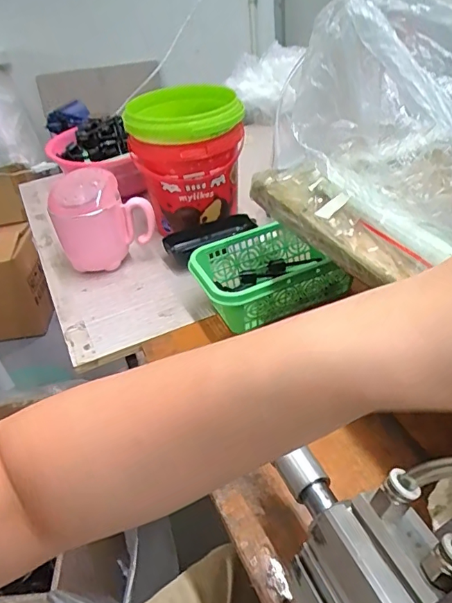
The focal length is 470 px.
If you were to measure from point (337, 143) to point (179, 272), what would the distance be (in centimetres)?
26.6

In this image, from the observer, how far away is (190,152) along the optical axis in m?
0.51

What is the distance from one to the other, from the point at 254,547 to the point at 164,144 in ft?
1.28

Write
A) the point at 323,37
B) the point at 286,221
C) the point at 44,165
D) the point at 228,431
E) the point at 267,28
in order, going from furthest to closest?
the point at 267,28, the point at 44,165, the point at 286,221, the point at 323,37, the point at 228,431

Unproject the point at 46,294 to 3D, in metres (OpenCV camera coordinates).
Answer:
(-0.586, -0.024, 1.544)

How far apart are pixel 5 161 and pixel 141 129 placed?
44.04 inches

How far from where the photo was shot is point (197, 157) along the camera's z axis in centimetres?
51.1

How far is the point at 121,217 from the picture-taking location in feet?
1.69

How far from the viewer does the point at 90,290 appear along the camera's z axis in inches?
20.93

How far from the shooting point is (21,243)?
1.44 metres

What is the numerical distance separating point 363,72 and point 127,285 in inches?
12.78

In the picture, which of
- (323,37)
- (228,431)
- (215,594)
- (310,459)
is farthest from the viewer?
(215,594)

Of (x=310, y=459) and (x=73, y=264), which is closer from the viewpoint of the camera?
(x=310, y=459)

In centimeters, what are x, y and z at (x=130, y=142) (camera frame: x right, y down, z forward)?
(-10.7, -17.9, 53.4)

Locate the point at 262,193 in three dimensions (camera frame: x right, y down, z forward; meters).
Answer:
(0.030, -0.090, 0.392)

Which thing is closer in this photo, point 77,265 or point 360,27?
point 360,27

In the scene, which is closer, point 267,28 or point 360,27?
point 360,27

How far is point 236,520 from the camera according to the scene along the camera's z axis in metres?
0.31

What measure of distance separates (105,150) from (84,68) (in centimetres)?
102.2

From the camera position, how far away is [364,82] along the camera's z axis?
1.038 ft

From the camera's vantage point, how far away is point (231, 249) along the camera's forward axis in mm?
479

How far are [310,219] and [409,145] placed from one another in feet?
0.33

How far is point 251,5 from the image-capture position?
1.57 metres
